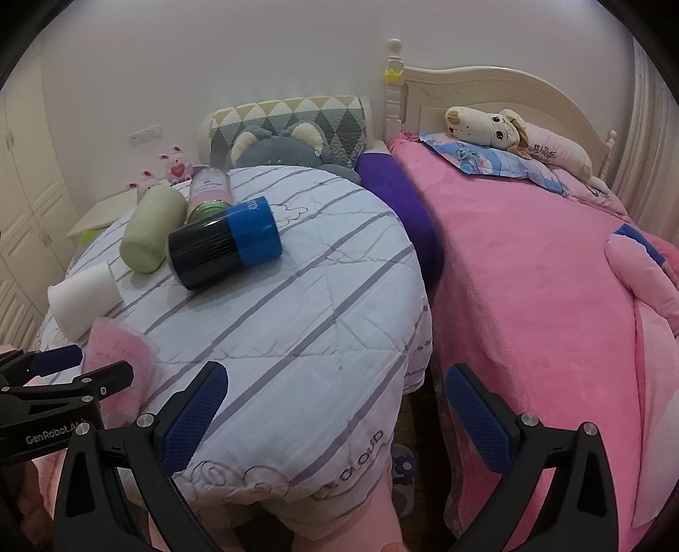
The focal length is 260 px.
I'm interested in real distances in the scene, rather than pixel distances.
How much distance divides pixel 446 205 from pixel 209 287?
0.632 meters

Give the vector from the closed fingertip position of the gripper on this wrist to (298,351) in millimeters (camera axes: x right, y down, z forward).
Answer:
(-29, 9, 63)

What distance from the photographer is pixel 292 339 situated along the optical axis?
19.9 cm

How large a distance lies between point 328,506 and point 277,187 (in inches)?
16.37

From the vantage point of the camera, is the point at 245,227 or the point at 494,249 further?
the point at 494,249

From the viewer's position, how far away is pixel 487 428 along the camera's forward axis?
0.068m

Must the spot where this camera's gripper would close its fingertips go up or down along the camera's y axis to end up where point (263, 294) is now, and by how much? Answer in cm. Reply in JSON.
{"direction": "up", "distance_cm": 3.3}

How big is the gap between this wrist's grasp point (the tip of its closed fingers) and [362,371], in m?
0.061

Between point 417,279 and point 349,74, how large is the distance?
1.111m

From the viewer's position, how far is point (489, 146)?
84.7 centimetres

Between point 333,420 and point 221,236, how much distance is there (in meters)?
0.178

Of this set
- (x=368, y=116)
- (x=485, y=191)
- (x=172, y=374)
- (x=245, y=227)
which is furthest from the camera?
(x=368, y=116)

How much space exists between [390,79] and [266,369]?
118.2cm

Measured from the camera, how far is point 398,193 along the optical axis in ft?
2.274

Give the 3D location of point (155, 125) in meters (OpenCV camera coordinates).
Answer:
(-0.945, -0.867, 0.930)

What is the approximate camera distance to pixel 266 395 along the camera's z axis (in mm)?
167

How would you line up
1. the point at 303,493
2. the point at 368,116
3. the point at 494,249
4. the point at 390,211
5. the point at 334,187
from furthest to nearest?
the point at 368,116 > the point at 494,249 > the point at 334,187 > the point at 390,211 > the point at 303,493

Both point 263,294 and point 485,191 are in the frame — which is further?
point 485,191

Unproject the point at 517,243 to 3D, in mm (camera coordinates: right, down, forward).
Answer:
(452, -116, 530)

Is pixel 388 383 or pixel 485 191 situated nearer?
pixel 388 383

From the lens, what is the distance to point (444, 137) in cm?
90.4

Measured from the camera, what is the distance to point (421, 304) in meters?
0.249

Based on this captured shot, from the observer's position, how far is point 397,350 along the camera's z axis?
0.660 ft

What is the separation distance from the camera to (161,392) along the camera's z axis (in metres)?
0.165

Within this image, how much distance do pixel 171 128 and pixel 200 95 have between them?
244 millimetres

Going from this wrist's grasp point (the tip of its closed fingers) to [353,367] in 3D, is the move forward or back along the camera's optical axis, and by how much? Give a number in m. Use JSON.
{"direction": "forward", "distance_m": 0.055}

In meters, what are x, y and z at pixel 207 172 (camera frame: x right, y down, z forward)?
(-0.178, -0.166, 0.310)
